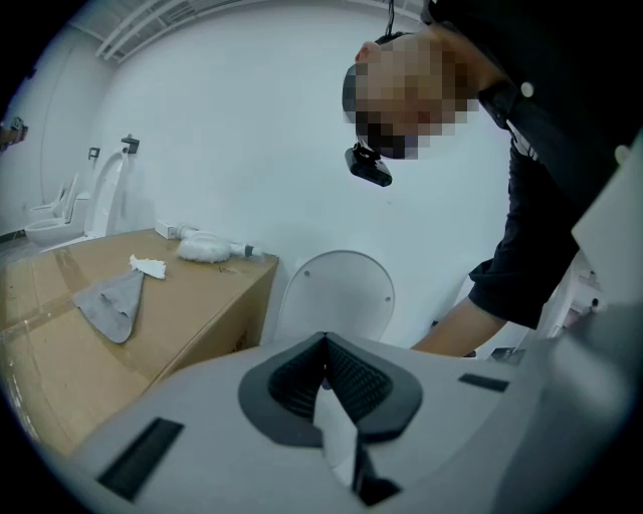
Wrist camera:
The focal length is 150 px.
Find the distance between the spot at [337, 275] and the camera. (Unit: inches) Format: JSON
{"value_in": 18}
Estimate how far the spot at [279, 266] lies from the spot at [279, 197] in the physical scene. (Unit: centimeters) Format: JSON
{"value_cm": 30}
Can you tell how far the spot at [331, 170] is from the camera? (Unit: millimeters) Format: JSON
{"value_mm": 569}
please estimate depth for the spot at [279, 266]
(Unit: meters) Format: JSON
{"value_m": 0.66}
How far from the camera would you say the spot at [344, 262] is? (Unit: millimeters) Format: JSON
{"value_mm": 448}
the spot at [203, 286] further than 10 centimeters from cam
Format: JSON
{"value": true}
